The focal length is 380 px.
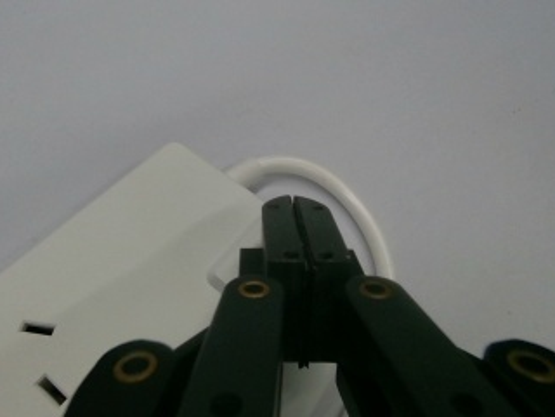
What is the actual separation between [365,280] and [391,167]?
0.367ft

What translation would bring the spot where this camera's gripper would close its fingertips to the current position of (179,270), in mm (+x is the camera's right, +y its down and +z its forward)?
(-30, 10, -9)

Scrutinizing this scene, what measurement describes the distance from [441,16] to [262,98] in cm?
16.0

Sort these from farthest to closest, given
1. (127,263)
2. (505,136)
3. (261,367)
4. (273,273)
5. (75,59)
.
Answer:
(505,136) → (75,59) → (127,263) → (273,273) → (261,367)

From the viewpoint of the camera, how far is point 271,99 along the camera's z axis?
188 mm

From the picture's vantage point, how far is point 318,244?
0.085 m

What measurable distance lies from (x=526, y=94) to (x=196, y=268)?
0.735 feet

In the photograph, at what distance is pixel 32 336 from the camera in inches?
3.47

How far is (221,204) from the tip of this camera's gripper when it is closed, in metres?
0.023

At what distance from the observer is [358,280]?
0.076 m

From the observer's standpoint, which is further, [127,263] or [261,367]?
[127,263]

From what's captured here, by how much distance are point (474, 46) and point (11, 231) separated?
0.906 ft

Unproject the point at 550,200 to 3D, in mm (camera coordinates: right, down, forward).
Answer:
(127, -4, 183)

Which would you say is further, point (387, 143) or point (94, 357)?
point (387, 143)

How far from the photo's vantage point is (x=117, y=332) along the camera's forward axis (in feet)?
0.303

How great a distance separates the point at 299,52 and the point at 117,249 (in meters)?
0.158

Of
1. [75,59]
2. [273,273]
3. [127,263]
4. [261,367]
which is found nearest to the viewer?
[261,367]

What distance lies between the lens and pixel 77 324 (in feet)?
0.301

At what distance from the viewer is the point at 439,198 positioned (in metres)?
0.171

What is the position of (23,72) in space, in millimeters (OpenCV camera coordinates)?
(-120, -65, 170)

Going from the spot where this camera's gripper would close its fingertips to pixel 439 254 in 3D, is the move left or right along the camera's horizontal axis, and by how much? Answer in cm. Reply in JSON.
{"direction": "right", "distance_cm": 6.2}

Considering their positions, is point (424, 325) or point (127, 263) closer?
point (424, 325)

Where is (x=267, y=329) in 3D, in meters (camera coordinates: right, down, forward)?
(-0.002, 0.020, 0.061)

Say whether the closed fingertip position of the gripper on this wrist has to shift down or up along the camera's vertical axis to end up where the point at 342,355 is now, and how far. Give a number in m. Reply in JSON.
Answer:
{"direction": "down", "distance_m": 0.022}

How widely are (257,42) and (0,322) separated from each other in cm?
18.3

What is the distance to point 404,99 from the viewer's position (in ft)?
0.675

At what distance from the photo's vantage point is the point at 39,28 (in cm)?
18.8
